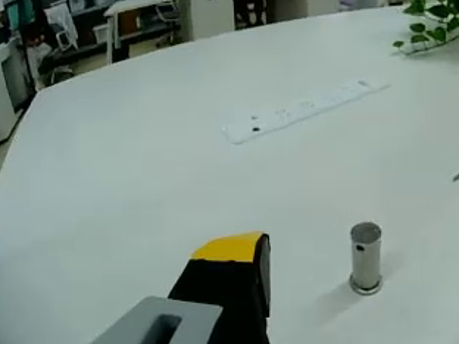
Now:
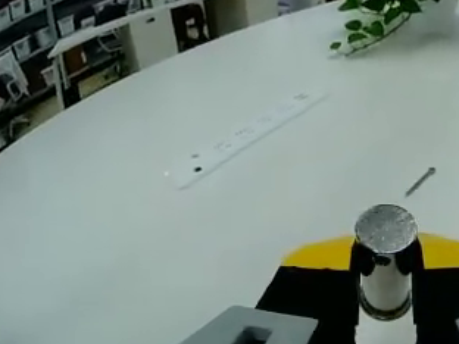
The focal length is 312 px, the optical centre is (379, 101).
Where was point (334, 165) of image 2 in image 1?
[388, 145]
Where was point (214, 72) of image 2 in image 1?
[277, 51]
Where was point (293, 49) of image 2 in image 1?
[356, 42]
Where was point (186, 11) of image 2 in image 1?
out of view
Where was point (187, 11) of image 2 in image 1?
out of view
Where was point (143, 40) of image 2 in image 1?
[201, 16]
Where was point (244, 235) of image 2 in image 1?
[295, 191]
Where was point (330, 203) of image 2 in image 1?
[381, 176]
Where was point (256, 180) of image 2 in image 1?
[313, 146]
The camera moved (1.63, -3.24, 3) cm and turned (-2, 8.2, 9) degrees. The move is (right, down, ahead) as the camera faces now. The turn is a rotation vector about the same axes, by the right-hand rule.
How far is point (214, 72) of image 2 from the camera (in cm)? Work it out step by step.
Match in image 1: (277, 51)
Lens distortion: too large to triangulate
Depth by eye ≈ 64.8 cm
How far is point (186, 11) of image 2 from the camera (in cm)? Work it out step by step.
Match in image 1: out of view, so can't triangulate
Depth by eye ≈ 315.0 cm
